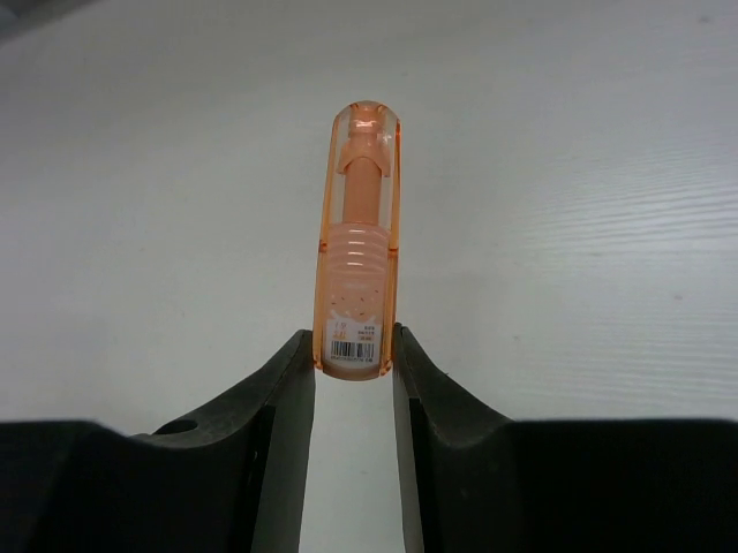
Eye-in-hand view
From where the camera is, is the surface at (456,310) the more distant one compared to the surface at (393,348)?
Yes

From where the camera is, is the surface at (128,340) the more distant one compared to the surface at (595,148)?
Yes

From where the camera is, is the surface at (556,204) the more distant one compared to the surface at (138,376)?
No

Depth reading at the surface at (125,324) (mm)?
~415 mm

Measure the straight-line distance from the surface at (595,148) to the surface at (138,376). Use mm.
~398 mm

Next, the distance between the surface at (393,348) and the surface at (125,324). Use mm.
~363 mm

